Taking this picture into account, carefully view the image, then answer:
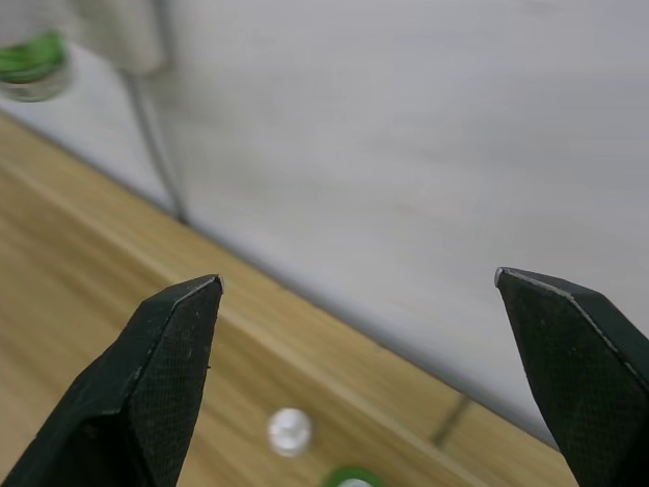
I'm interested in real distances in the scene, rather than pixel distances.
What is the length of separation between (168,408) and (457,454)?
271 mm

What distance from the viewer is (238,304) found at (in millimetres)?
348

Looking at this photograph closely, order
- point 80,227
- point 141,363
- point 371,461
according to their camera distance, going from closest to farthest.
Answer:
point 141,363
point 371,461
point 80,227

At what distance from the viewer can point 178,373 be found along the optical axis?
73mm

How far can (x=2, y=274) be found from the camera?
35.2cm

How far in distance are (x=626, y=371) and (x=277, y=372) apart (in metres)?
0.278

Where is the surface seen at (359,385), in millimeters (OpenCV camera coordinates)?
(27, 109, 309)

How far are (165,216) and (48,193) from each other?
128mm

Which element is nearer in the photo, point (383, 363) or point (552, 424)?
point (552, 424)

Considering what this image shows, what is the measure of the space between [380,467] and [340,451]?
0.029 meters

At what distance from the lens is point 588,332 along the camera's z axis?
0.068 metres

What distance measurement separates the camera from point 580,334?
0.229 feet

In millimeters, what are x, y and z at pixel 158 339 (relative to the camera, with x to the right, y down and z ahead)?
(-28, 16, 67)

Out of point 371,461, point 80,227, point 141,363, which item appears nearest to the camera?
point 141,363

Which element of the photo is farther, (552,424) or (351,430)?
(351,430)

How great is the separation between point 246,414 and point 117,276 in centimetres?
16.9

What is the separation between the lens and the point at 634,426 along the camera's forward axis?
59 mm

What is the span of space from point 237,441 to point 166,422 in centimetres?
24.1

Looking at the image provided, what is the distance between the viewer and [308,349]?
0.327 m

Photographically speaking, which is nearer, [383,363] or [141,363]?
[141,363]

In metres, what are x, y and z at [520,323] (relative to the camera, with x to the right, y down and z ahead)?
(0.045, 0.018, 0.091)

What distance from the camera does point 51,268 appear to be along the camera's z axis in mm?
357

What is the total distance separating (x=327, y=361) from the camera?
0.321 meters
